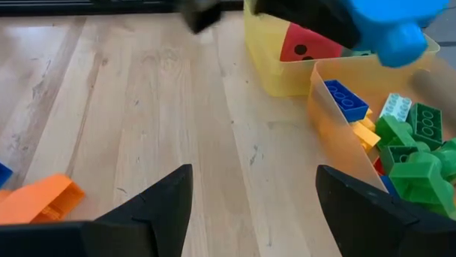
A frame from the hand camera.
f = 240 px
- sideways alignment to the green brick at x=424, y=116 (metres): right: 0.236
- TCP to the green brick at x=424, y=116 along tool axis (metres): 0.204
